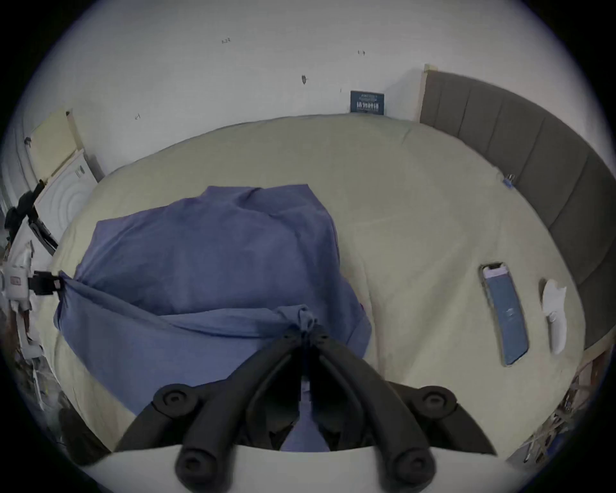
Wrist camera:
I'm wondering how far the spot at pixel [241, 263] is from the spot at pixel [303, 250]. Answer in centimetres. Tell me briefly.
Answer:
I'd say 6.6 centimeters.
What depth would a depth sensor at the camera report for the spot at pixel [221, 351]? Answer in centimetres. Tell me briefly.
Answer:
About 13.9 centimeters from the camera.
Let me know the depth of the spot at pixel [241, 263]. Answer in centimetres. Tell me briefly.
Answer:
Depth: 18.2 centimeters.
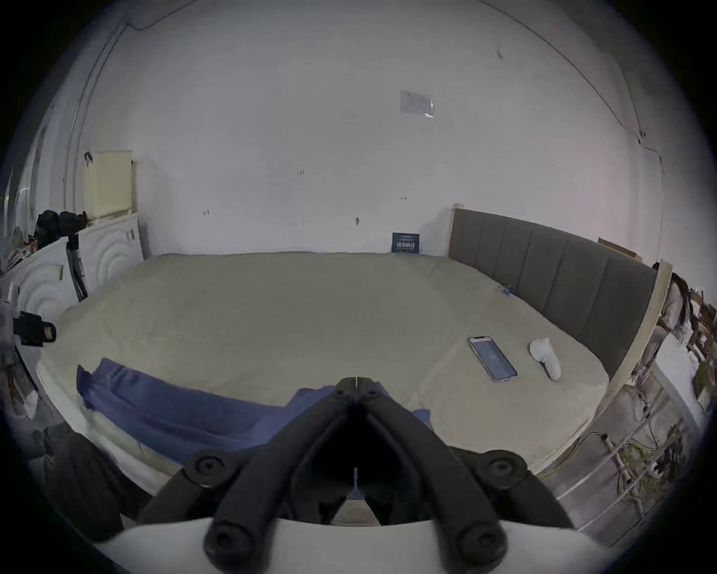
I'm wondering how far the spot at pixel [498, 437] is from the spot at pixel [264, 357]. Answer in centimetres. Tell me briefly.
Answer:
I'd say 45.9 centimeters.
What depth would a depth sensor at the camera report for the spot at pixel [498, 437]? Answer in centimetres. Tell me briefly.
Answer:
About 23.8 centimeters from the camera.
Let me know the depth of the spot at pixel [478, 389]. Answer in centimetres. Tell me briefly.
Answer:
Depth: 33.8 centimeters.
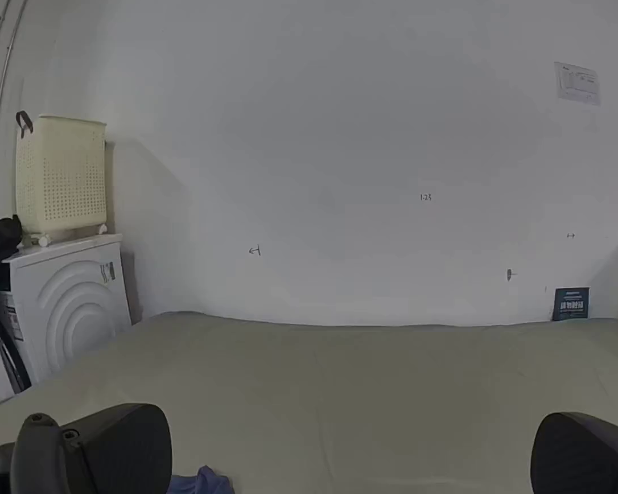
I'm wondering how far the spot at pixel [365, 398] is from the spot at pixel [571, 289]. Answer in centimetres. Tell me briefly.
Answer:
I'd say 99.6 centimeters.
What depth would a depth sensor at the camera report for the spot at pixel [365, 398]? Answer in centimetres. Tell me briefly.
Answer:
About 66.9 centimeters from the camera.
Let me know the depth of the spot at pixel [399, 97]. Answer in centimetres. Tell me briefly.
Answer:
Depth: 105.7 centimeters.
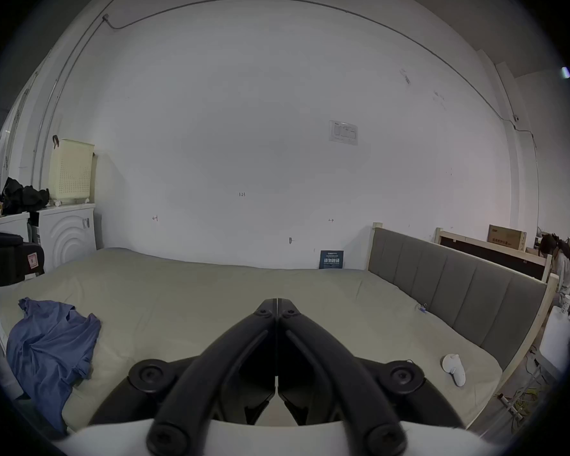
I'm wondering how far the spot at pixel [168, 231] is from the spot at pixel [312, 250]. Answer in centimetres. Tell me briefly.
Answer:
I'd say 102.4 centimeters.
What depth would a depth sensor at the camera report for the spot at pixel [348, 95]? Answer in centimetres. Tell me briefly.
Answer:
About 110.4 centimeters from the camera.
Let me know the depth of the spot at pixel [157, 137]. Answer in centimetres. Tell me briefly.
Answer:
Depth: 99.3 centimeters.
